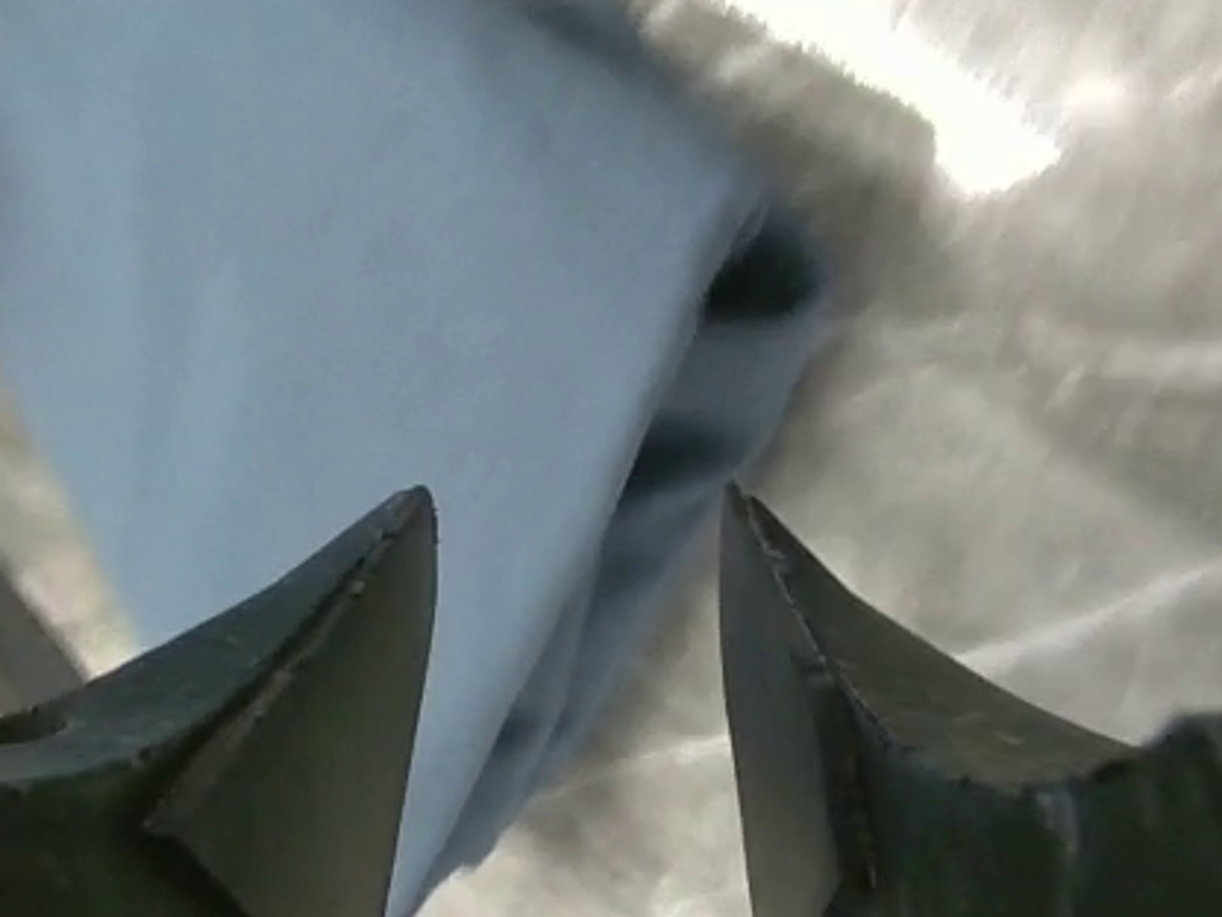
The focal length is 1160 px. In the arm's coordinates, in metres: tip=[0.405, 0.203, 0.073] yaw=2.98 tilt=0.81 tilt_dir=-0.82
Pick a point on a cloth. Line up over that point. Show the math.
Cloth: pixel (359, 227)
Spot straight below the gripper: (789, 390)
Error right in the image ≈ -0.076 m
Error up in the image ≈ 0.018 m
Image right, in the arm's axes = (cos(yaw), sin(yaw)) = (cos(2.98), sin(2.98)) = (-0.987, 0.161)
Image up, in the arm's axes = (-sin(yaw), cos(yaw)) = (-0.161, -0.987)
Move = error right × image right + error up × image up = -0.076 × (-0.987, 0.161) + 0.018 × (-0.161, -0.987) = (0.072, -0.030) m
Goal = tip + move = (0.405, 0.203) + (0.072, -0.030) = (0.477, 0.173) m
Distance to move = √(0.072² + (-0.030)²) = 0.078 m
Lined up before the move (within 0.02 m)? 0.078 ≥ 0.02, so no
